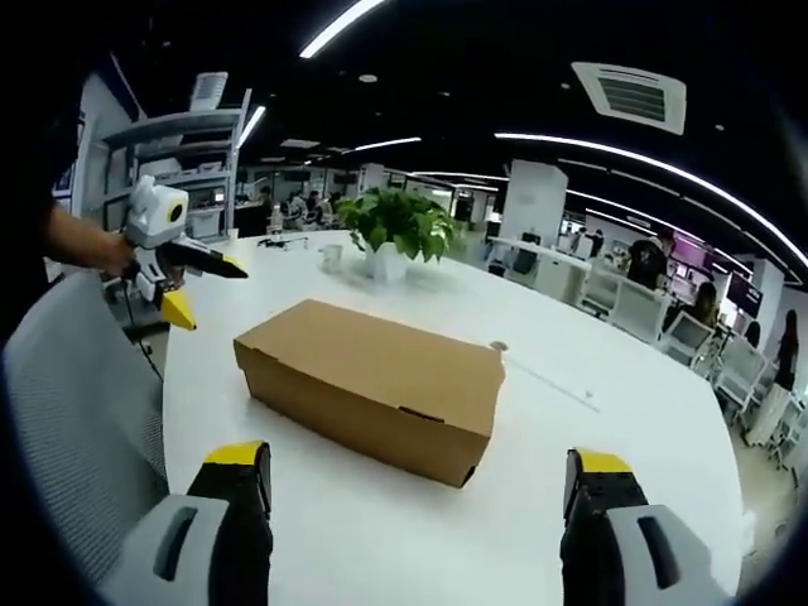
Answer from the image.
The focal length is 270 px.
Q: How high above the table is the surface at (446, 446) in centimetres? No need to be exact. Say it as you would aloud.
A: six centimetres
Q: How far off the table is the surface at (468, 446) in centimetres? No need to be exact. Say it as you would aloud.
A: seven centimetres
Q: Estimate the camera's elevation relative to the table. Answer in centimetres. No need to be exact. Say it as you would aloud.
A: twenty-five centimetres
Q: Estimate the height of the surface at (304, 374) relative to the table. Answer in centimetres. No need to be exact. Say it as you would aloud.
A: nine centimetres
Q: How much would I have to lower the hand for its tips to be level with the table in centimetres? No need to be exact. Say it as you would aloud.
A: fifteen centimetres
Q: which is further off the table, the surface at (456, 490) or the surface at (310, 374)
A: the surface at (310, 374)
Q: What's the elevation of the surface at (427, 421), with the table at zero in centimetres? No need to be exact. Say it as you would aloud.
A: nine centimetres
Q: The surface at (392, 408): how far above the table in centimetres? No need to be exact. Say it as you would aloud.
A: nine centimetres
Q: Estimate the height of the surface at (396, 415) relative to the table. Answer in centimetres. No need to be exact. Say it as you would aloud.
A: eight centimetres
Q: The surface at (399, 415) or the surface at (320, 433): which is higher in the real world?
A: the surface at (399, 415)
